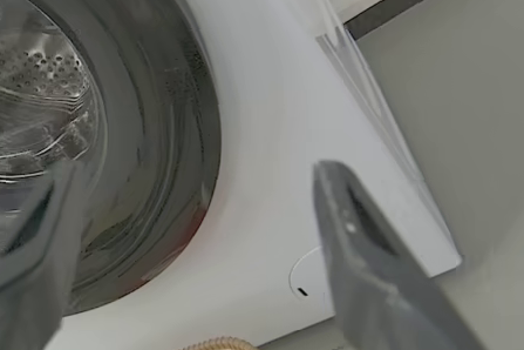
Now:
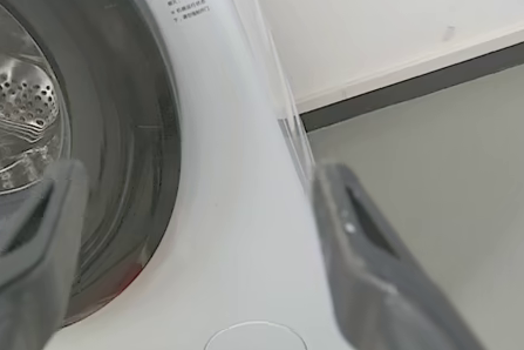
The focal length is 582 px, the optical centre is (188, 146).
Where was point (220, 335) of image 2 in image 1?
[302, 261]
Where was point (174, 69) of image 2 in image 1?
[190, 4]
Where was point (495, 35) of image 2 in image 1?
out of view
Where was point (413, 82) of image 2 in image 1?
out of view
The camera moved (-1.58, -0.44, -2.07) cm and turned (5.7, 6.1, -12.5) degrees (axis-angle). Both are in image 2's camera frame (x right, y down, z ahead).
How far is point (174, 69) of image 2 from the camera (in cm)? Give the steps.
Match in image 1: (190, 4)
Lens distortion: small
Without the rotation = (190, 4) rotated by (-5.7, -6.1, 12.5) degrees = (153, 60)
Disparity in x = 153 − 174 = -21 px
Pixels from centre = 153 − 188 = -35 px
Depth = (focal length × move right − pixels from centre × move ahead) / disparity = (582 × (-1.58) − (-35) × (-2.07)) / (-21) = (-919.56 − 72.45) / (-21) = -992.01 / (-21) = 47.2 cm
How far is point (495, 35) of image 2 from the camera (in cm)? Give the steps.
Match in image 1: out of view, so can't triangulate
Depth by eye ≈ 104.0 cm
